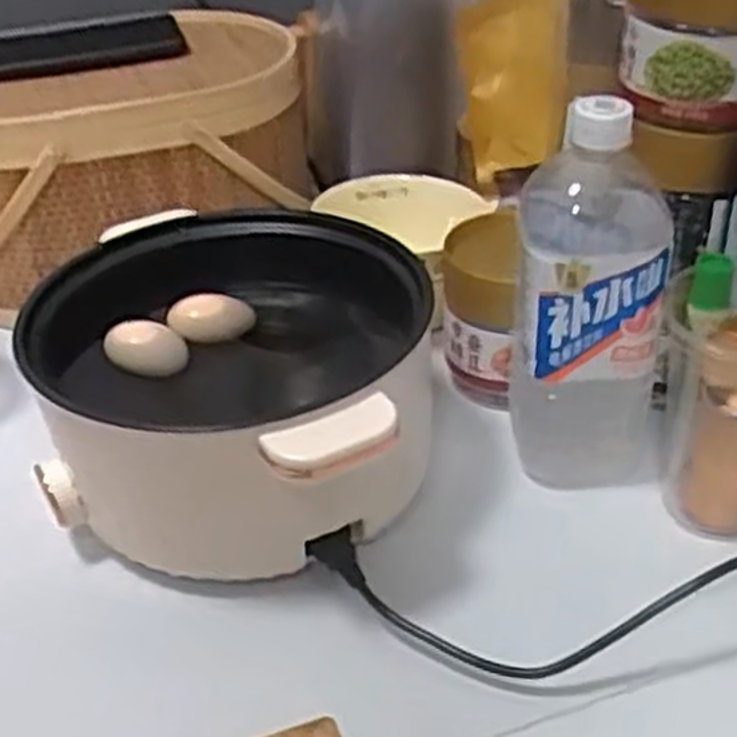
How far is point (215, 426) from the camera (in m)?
0.551
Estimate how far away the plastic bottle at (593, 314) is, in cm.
58.9
